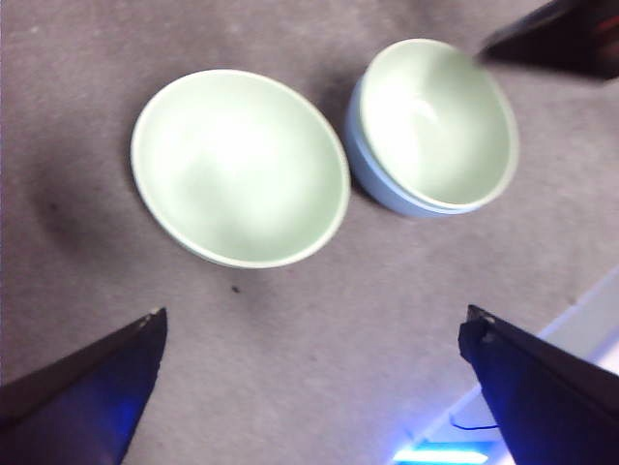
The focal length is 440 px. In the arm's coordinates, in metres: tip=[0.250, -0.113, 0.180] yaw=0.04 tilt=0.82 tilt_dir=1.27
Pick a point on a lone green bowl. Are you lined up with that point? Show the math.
Lone green bowl: at (240, 168)
Going straight down, the gripper lands at: (227, 376)
Gap right in the image ≈ -0.003 m
Gap up in the image ≈ 0.147 m
Image right, in the arm's axes = (cos(yaw), sin(yaw)) = (cos(0.04), sin(0.04)) = (0.999, 0.040)
Image up, in the arm's axes = (-sin(yaw), cos(yaw)) = (-0.040, 0.999)
Move = gap right · image right + gap up · image up = -0.003 · (0.999, 0.040) + 0.147 · (-0.040, 0.999) = (-0.009, 0.147) m
Target = tip + move = (0.250, -0.113) + (-0.009, 0.147) = (0.241, 0.034) m
Distance to move = √((-0.009)² + 0.147²) = 0.147 m
Lined up (within 0.02 m)? 0.147 ≥ 0.02, so no
